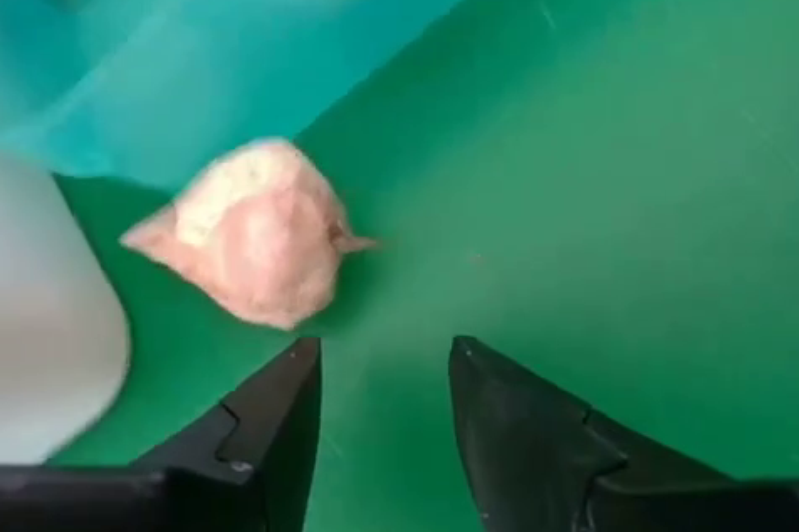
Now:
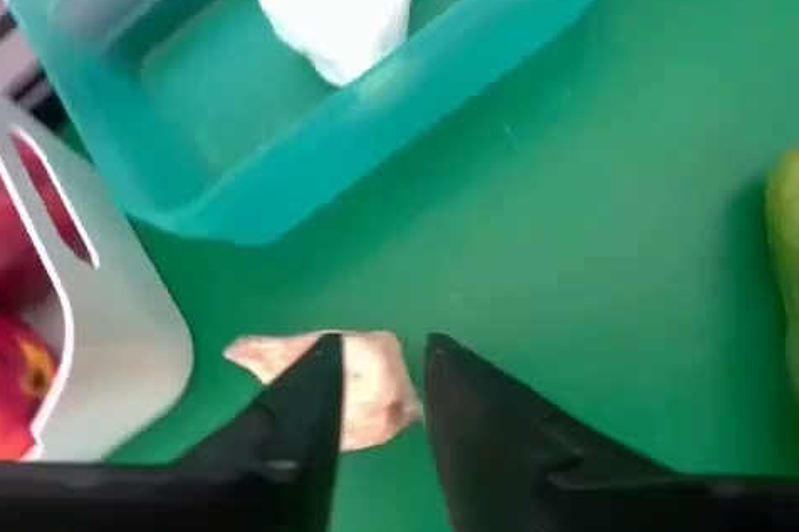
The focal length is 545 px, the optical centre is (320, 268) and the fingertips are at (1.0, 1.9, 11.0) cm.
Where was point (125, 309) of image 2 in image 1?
[20, 279]
